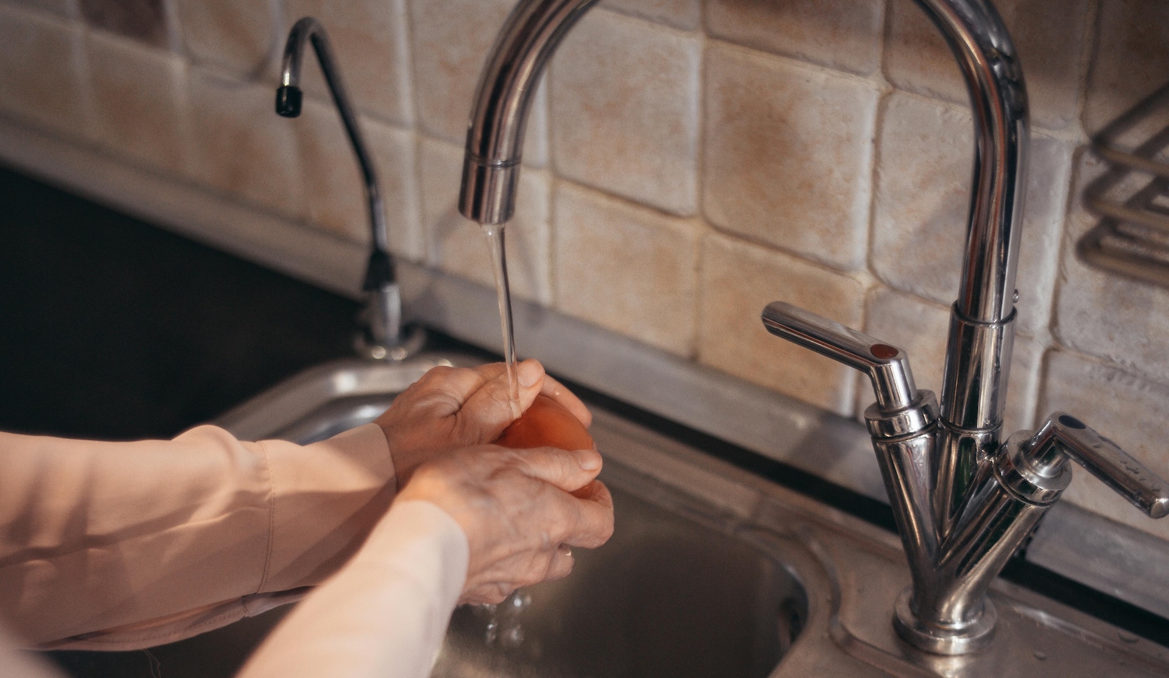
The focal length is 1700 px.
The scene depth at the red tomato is thirty-nine inches.
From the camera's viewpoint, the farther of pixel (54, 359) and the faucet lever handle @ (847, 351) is pixel (54, 359).
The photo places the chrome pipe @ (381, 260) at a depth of forty-eight inches.
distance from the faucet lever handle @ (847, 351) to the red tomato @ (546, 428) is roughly seven inches
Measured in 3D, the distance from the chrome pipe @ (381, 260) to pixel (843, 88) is fifteen inches.
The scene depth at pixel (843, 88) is thirty-nine inches.
